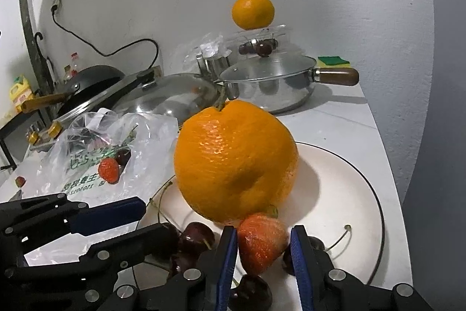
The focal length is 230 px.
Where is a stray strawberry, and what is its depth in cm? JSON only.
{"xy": [108, 169], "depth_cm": 26.8}
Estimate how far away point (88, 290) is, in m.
0.067
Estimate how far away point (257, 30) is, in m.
0.424
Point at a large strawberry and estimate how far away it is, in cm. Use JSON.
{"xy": [263, 237], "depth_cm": 11.4}
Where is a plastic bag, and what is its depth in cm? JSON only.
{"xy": [95, 136], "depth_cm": 33.0}
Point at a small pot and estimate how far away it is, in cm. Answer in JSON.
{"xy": [277, 83], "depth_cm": 30.2}
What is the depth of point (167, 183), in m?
0.195
